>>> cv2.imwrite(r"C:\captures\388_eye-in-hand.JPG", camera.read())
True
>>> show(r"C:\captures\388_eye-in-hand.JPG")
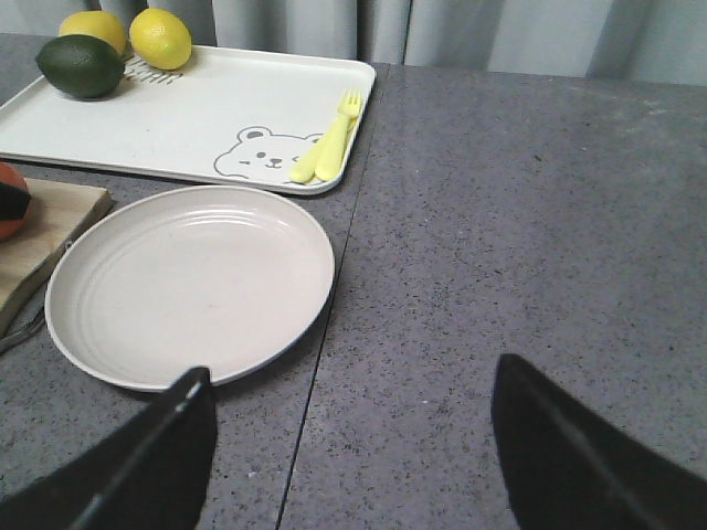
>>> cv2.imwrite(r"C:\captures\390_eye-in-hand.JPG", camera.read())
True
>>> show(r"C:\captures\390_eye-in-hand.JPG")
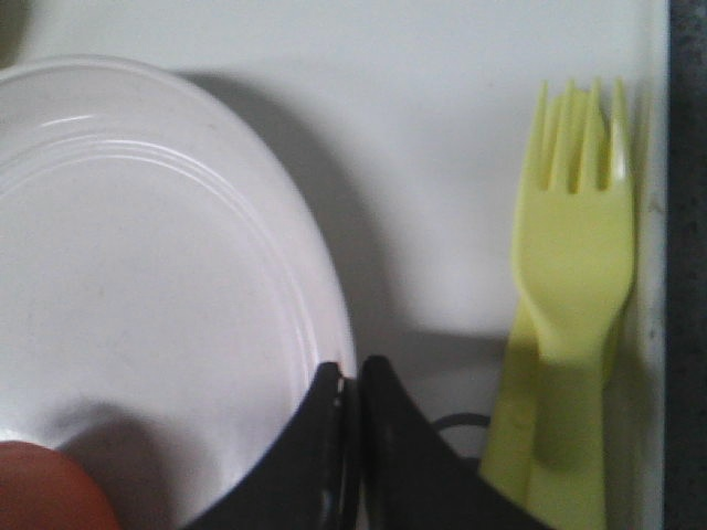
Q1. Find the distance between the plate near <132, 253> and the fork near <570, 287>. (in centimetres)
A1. They're about 12.0 centimetres apart.

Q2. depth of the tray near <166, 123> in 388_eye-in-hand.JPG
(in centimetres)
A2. It's about 58.2 centimetres away.

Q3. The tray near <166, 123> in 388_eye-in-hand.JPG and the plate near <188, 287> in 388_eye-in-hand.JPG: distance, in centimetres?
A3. 24.7 centimetres

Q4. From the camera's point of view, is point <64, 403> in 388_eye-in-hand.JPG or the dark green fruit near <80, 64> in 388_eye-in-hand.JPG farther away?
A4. The dark green fruit near <80, 64> in 388_eye-in-hand.JPG is farther.

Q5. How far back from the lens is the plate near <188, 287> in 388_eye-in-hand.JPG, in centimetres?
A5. Close to 41.2 centimetres.

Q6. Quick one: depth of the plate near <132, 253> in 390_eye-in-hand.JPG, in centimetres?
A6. 16.1 centimetres from the camera.

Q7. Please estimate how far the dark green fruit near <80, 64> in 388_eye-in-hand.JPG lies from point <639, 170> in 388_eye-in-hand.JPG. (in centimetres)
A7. It comes to 57.7 centimetres.

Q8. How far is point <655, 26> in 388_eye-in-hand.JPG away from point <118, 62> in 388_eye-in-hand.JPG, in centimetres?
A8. Around 62.4 centimetres.

